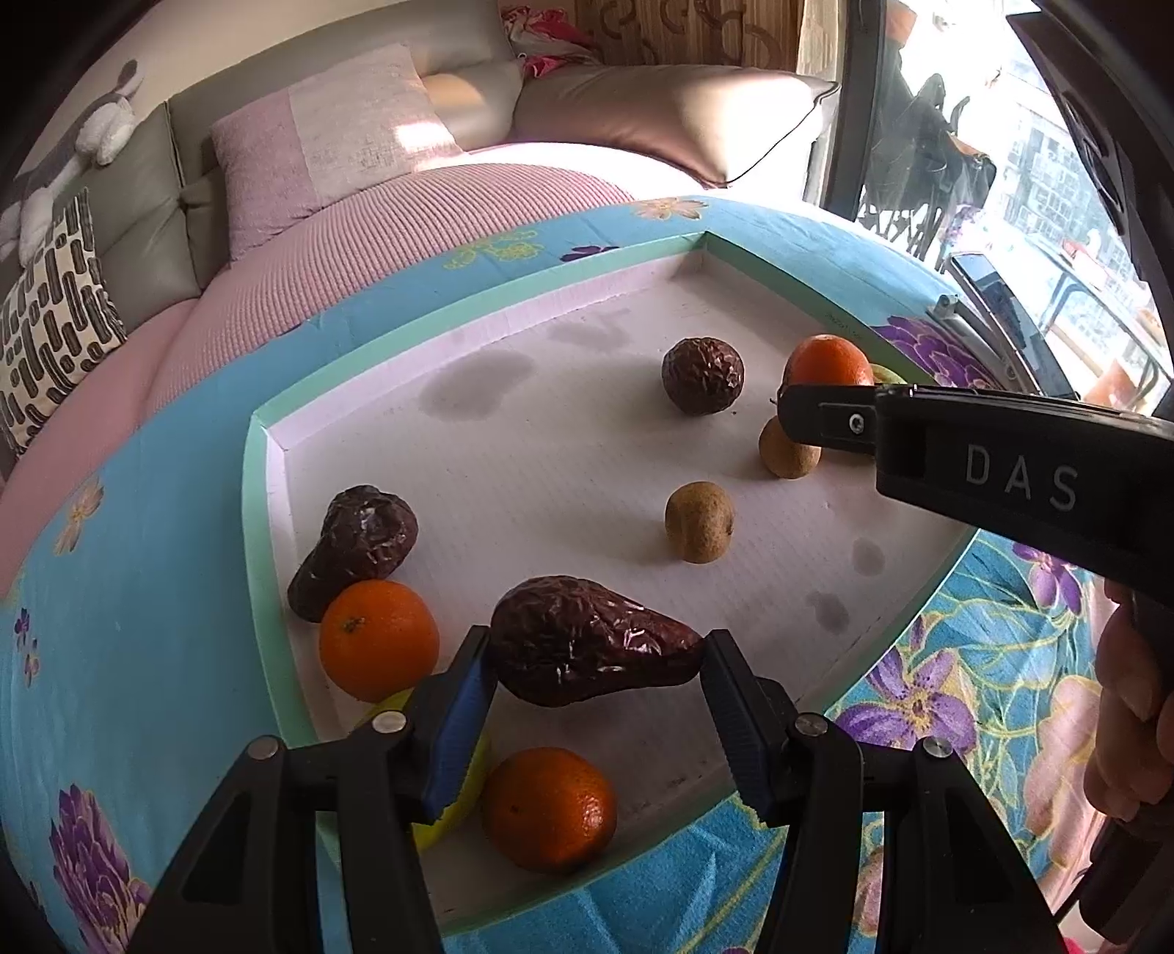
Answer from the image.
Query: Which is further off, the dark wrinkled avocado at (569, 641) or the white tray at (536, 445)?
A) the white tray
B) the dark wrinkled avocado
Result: A)
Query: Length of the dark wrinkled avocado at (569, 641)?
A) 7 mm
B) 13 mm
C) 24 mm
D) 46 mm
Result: D)
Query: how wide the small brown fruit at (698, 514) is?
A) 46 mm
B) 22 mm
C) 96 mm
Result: B)
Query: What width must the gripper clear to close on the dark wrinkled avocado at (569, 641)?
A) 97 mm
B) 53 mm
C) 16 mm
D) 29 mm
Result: D)
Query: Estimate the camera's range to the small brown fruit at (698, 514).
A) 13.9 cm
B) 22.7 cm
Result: A)
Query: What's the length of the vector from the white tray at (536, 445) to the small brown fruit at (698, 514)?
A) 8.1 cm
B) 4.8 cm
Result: A)
